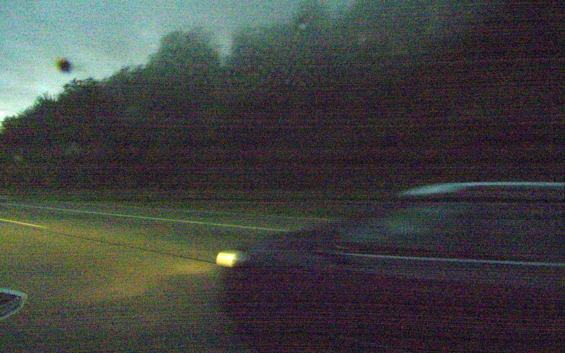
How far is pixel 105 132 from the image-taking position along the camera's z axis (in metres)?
47.2

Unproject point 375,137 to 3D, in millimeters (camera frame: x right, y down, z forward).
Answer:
(7403, -3396, 23181)

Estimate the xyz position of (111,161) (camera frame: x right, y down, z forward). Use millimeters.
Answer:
(-23788, -2701, 40040)

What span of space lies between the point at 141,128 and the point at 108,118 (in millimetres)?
14636

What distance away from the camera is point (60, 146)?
59192 millimetres

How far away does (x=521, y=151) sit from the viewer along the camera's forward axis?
19.5m

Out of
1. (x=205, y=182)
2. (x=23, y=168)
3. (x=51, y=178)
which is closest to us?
(x=205, y=182)

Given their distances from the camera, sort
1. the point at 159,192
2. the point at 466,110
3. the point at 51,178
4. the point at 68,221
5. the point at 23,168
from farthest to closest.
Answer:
1. the point at 23,168
2. the point at 51,178
3. the point at 159,192
4. the point at 466,110
5. the point at 68,221

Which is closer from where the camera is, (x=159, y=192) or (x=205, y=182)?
(x=159, y=192)

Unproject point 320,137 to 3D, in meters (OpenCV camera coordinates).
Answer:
(3.46, -3.88, 26.47)

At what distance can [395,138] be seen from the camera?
74.6 ft

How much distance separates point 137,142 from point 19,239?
101 ft

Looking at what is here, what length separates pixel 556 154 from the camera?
56.1 feet

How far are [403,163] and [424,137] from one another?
2.48m

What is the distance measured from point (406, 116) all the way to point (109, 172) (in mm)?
37940

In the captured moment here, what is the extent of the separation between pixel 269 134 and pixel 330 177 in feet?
25.8

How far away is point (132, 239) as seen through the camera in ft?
26.6

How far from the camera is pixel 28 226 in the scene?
420 inches

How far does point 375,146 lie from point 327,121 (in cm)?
836

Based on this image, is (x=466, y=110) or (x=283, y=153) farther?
(x=283, y=153)

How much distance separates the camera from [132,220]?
12.6 m

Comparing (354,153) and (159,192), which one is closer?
(354,153)

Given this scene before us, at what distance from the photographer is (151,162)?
106ft
